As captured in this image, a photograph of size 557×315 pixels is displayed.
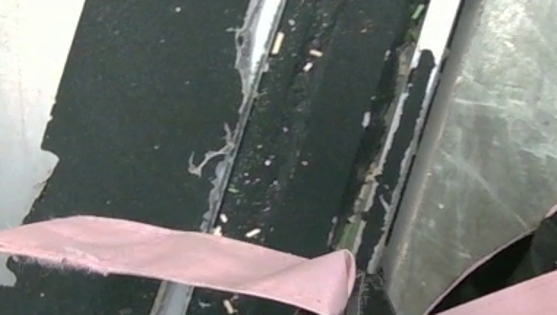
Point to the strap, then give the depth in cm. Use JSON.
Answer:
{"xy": [141, 251], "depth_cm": 18.6}

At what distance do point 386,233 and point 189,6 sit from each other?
10.0 centimetres

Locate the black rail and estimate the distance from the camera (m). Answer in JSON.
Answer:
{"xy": [184, 76], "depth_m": 0.208}

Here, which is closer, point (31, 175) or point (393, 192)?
point (31, 175)

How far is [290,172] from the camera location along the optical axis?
21.8 centimetres

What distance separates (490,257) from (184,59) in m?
0.128

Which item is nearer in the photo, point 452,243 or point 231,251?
point 231,251

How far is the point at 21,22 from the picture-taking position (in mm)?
202

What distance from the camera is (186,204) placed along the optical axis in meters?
0.208

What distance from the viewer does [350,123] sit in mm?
221

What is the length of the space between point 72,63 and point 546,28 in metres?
0.165

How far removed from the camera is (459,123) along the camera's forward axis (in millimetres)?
227

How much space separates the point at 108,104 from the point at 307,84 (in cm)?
6.3

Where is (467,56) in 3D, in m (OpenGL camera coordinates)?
(0.069, 0.037, -0.227)

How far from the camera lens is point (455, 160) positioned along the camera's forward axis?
227mm

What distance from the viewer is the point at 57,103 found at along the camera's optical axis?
0.203m

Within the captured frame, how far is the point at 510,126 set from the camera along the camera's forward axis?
0.230m

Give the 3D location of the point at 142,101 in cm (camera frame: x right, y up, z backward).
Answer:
(-4.1, 1.7, -20.6)
